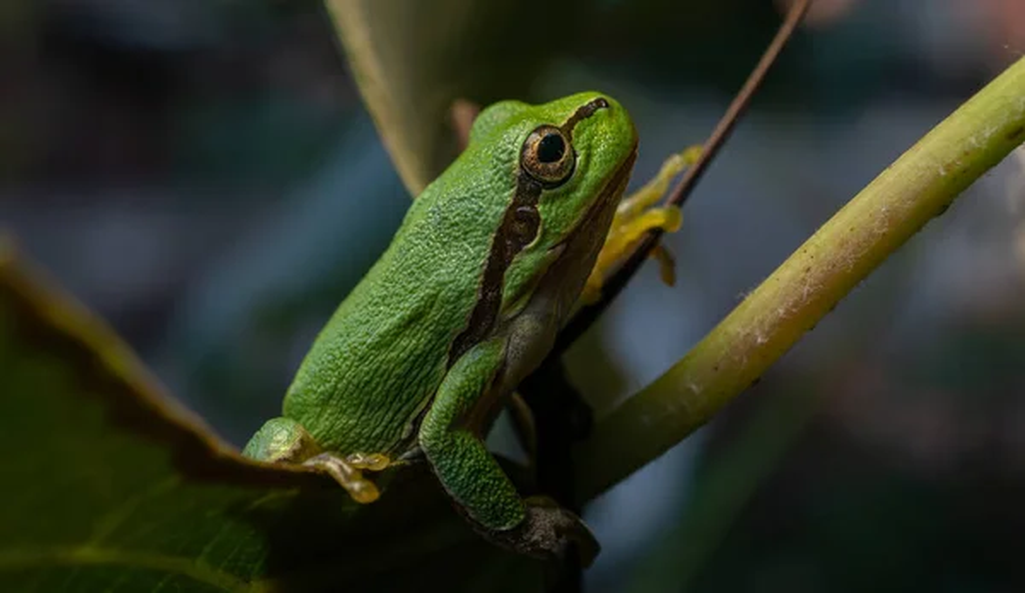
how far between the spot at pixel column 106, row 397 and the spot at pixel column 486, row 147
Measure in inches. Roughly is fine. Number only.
2
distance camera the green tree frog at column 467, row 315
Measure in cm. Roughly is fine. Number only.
12
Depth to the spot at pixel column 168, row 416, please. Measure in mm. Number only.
75
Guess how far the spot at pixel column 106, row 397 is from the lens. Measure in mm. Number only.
73
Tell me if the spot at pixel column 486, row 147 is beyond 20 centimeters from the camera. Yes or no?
No
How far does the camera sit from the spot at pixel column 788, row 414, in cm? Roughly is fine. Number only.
15
